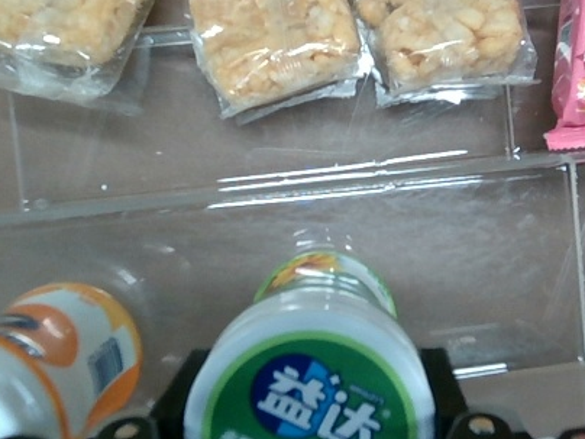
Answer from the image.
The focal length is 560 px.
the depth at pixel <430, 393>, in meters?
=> 0.119 meters
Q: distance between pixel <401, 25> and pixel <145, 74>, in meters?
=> 0.134 meters
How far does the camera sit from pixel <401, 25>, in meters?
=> 0.232 meters
